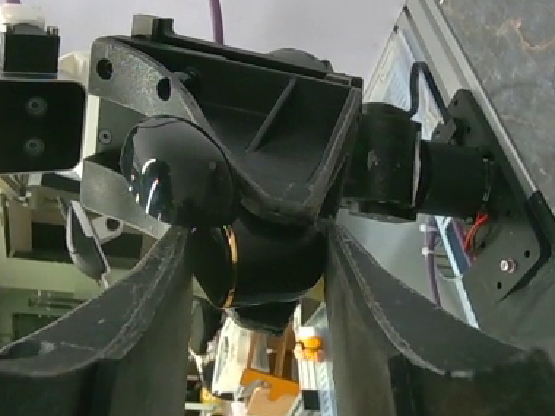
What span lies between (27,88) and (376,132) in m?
0.268

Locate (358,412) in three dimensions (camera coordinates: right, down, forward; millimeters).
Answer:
(13, 33, 95)

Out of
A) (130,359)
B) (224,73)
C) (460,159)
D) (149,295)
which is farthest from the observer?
(460,159)

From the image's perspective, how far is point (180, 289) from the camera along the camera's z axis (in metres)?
0.110

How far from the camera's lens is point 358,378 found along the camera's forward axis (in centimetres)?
9.3

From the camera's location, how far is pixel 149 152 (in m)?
0.131

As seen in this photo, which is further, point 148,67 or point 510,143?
point 510,143

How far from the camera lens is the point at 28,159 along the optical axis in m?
0.243

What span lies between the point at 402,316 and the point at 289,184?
0.207 ft

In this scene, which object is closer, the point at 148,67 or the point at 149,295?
the point at 149,295

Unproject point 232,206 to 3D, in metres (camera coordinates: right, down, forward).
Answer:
(-0.010, -0.001, 0.131)

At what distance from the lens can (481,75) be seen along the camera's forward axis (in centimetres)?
52.2

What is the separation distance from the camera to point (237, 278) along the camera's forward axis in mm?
130

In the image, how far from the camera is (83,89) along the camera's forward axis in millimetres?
242

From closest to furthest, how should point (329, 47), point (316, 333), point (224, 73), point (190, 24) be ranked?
point (224, 73) < point (190, 24) < point (329, 47) < point (316, 333)

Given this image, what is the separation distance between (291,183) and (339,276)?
3.7 cm

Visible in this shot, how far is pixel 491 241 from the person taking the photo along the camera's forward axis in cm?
47.1

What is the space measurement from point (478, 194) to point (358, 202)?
10.8 centimetres

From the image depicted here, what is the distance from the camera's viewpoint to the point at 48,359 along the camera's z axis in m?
0.067

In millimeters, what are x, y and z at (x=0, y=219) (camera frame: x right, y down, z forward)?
(-2200, 90, 4517)

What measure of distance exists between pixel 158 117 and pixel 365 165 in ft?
0.969

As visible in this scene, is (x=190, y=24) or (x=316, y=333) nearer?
(x=190, y=24)

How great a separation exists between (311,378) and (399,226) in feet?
1.038
